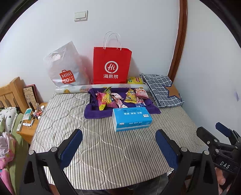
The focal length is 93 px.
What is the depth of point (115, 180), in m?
0.21
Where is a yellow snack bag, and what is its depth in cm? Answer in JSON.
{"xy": [134, 80], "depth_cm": 68.5}
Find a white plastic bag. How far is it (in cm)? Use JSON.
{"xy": [65, 67], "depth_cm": 43.5}
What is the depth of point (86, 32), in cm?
44.7
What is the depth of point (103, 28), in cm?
45.5
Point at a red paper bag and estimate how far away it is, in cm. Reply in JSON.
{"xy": [112, 66], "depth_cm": 53.8}
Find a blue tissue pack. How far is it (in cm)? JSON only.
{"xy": [131, 119], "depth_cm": 35.3}
